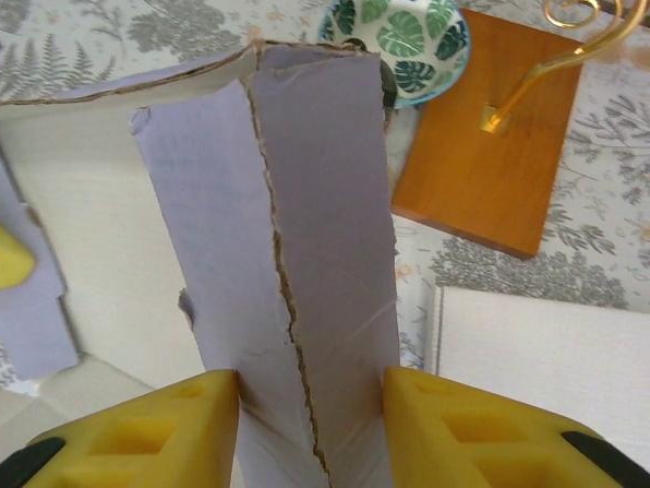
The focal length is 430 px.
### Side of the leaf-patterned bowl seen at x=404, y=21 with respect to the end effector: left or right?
The answer is right.

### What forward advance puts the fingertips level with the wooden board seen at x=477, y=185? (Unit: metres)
0.259 metres in the pointing direction.

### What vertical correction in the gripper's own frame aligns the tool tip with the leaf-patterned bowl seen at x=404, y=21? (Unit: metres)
The TCP, moving up or down in the gripper frame to center on the leaf-patterned bowl seen at x=404, y=21, needs to go 0.077 metres up.

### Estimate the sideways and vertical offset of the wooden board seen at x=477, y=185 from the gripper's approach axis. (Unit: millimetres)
To line the gripper up with the wooden board seen at x=477, y=185 in its own frame, it should move 142 millimetres to the right and 45 millimetres down.

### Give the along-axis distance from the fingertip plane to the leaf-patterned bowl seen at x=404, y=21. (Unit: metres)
Around 0.355 metres forward.

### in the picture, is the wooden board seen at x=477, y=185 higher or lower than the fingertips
The wooden board seen at x=477, y=185 is higher in the picture.

